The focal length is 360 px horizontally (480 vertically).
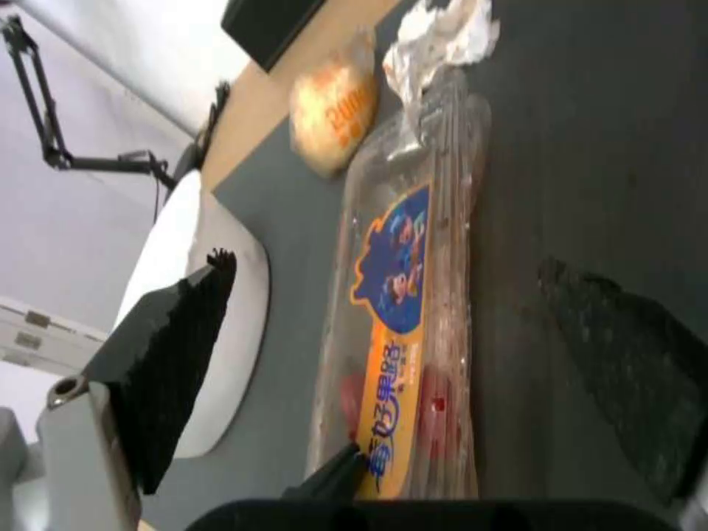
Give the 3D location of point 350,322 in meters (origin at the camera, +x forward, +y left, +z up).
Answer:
(0.226, 0.003, -0.027)

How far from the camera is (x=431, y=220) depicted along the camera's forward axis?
0.20 m

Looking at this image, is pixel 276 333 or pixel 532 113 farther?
pixel 276 333

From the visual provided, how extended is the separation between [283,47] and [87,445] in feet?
1.98

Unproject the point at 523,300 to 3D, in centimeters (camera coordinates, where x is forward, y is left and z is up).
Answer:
(17.6, -8.3, -1.3)

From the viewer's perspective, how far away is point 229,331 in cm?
31.8

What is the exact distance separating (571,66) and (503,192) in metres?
0.06

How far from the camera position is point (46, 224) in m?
0.87

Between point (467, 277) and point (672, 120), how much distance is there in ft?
0.33

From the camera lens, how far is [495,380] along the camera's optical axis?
0.17 m

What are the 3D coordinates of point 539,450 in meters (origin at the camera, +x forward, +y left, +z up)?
(0.152, -0.078, -0.060)

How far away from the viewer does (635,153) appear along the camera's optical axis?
16.1 centimetres

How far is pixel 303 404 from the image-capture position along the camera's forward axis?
0.868ft

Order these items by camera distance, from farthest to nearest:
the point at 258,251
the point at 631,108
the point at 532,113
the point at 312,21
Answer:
the point at 312,21 > the point at 258,251 > the point at 532,113 > the point at 631,108

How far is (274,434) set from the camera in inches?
10.94

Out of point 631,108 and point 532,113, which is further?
point 532,113

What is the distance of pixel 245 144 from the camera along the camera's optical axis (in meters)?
0.59

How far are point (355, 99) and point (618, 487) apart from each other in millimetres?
261

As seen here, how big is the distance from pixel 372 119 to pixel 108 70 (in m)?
0.89

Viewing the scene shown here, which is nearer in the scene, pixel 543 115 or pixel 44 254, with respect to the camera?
pixel 543 115

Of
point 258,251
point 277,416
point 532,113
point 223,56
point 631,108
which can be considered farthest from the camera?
point 223,56

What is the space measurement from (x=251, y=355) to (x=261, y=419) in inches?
2.01

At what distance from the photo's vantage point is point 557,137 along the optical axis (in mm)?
189
